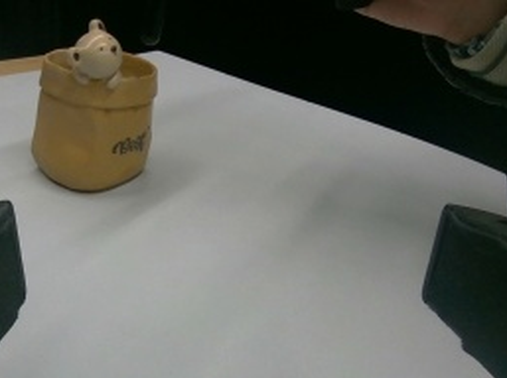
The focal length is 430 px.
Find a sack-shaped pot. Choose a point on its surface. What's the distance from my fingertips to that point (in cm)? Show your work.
Where the fingertips would meet: at (231, 244), depth ≈ 11.2 cm
Sack-shaped pot: at (93, 130), depth ≈ 27.3 cm
Ahead = object depth - fingertip depth = 27.3 - 11.2 = 16.1 cm
Right of the fingertips ≈ -7.4 cm
Down from the fingertips ≈ -7.0 cm
Total distance = √(ahead² + right² + down²) = √(16.1² + (-7.4)² + (-7.0)²) = 19.1 cm
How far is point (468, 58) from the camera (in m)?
0.282
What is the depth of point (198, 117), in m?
0.466
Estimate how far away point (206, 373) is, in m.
0.194
